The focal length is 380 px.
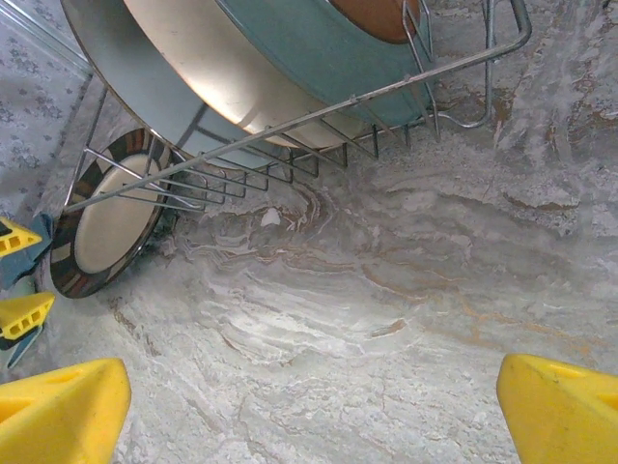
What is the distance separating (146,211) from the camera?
43.3 cm

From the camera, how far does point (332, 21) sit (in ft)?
0.656

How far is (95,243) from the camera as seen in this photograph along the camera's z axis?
46.9 centimetres

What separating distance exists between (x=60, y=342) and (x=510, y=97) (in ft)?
1.721

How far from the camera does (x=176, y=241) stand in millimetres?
401

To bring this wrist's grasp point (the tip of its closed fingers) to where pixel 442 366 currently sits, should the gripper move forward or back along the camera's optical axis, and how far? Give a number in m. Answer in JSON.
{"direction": "forward", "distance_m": 0.127}

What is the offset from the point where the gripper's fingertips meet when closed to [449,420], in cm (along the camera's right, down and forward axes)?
(7.6, 6.9, 11.5)

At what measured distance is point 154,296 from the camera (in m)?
0.385

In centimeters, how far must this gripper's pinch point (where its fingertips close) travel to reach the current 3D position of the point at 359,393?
16.4

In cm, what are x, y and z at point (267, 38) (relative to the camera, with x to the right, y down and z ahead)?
(-2.1, -9.5, 18.3)

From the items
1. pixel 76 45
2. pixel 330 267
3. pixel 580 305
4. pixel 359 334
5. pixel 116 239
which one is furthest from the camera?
pixel 76 45

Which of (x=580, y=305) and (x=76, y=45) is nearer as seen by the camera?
(x=580, y=305)

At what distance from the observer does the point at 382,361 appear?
0.787 feet

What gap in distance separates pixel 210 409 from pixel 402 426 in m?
0.155

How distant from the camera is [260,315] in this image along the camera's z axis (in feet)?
0.999

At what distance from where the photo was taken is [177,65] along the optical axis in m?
0.205

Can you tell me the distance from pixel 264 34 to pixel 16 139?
717mm

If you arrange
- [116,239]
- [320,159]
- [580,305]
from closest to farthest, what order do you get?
[580,305] < [320,159] < [116,239]

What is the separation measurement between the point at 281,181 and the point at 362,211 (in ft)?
0.293

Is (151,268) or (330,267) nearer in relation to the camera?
(330,267)

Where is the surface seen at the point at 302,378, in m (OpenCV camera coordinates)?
(-0.005, 0.102, 0.264)

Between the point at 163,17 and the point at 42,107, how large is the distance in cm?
69.2

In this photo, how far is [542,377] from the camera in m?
0.078

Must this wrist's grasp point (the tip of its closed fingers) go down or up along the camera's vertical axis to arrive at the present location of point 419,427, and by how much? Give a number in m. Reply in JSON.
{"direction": "down", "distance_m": 0.076}

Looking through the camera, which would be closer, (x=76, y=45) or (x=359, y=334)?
(x=359, y=334)

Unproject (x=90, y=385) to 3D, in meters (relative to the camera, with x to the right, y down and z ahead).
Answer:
(-0.047, 0.033, 0.079)

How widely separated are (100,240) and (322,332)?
33.8cm
